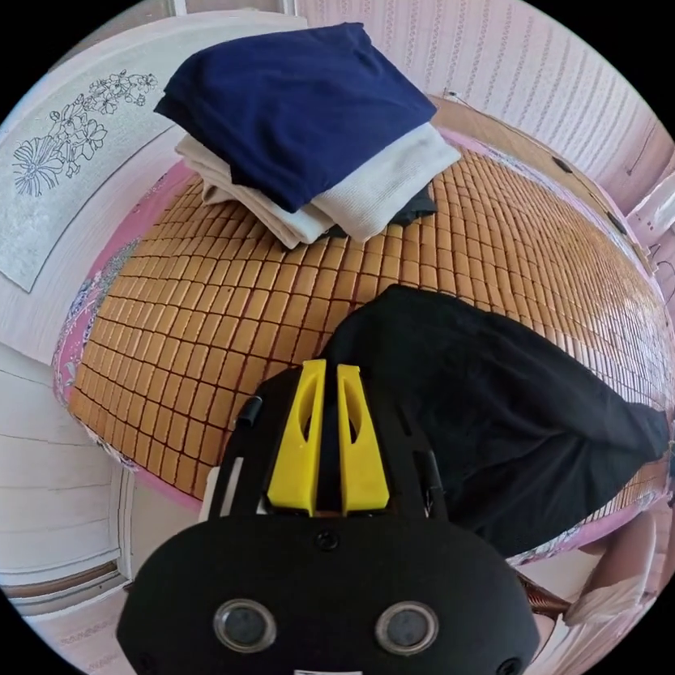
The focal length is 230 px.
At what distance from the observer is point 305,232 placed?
0.962ft

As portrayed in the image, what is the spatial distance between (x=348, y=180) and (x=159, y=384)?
392 millimetres

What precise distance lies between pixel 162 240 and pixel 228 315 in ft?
0.999

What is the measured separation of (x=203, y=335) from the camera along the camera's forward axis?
0.312 metres

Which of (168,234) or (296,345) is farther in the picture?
(168,234)

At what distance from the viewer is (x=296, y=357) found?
0.300 meters

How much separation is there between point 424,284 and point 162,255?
0.510 m

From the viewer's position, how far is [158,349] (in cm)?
30.3

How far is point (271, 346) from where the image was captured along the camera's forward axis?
30.7 centimetres

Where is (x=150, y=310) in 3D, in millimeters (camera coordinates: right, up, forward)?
(-337, 57, 331)

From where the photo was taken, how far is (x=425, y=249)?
380 mm

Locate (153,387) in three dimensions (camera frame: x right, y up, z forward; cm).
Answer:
(-28.6, -7.0, 28.0)

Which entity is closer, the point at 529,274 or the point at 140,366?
the point at 140,366

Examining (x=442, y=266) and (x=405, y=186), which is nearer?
(x=405, y=186)

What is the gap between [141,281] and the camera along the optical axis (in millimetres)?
358

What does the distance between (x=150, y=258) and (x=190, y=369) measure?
1.001 feet

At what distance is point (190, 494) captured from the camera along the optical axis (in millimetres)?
225
